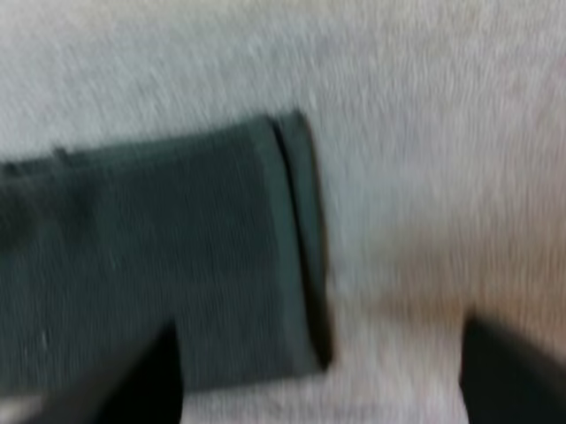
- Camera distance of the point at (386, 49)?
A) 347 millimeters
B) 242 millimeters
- B
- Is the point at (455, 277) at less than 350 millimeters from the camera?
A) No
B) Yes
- B
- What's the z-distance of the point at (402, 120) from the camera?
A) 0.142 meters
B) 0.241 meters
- B
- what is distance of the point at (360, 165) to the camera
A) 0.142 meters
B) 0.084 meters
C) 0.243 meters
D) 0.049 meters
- C
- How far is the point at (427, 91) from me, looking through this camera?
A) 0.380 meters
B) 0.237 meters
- B
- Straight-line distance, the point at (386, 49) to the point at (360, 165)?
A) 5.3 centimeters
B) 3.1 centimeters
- A
